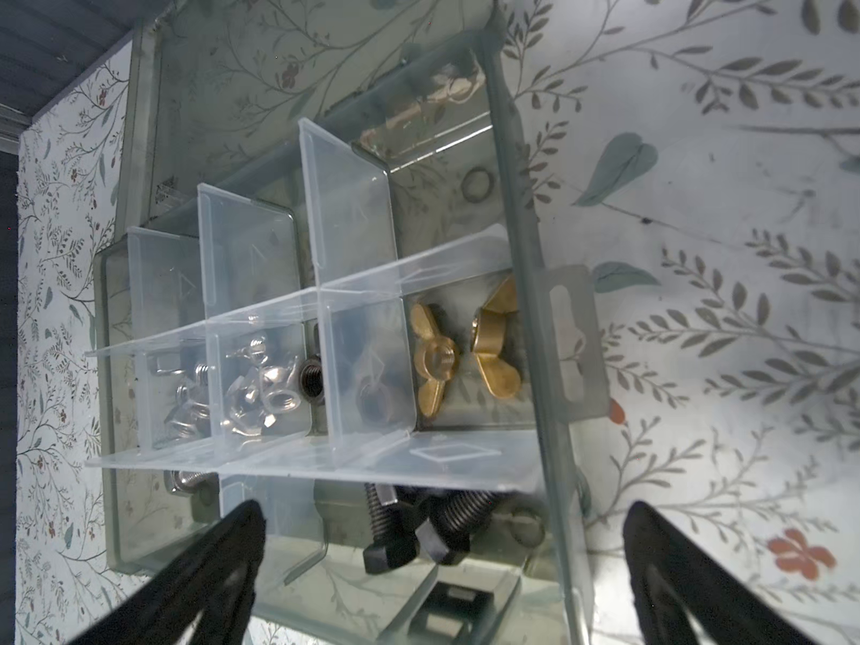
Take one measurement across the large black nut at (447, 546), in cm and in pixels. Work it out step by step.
True size: about 2.2 cm
Opposite edges: (415, 532), (466, 555)
Size in pixels = sqrt((466 - 415)^2 + (555 - 532)^2) = 56 px
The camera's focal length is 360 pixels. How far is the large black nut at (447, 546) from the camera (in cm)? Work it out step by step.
Depth = focal length * true size / size in pixels = 360 * 2.2 / 56 = 14.1 cm
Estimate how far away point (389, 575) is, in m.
0.188
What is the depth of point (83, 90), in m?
0.389
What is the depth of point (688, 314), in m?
0.129
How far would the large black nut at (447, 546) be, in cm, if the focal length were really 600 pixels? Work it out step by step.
Depth = focal length * true size / size in pixels = 600 * 2.2 / 56 = 23.6 cm
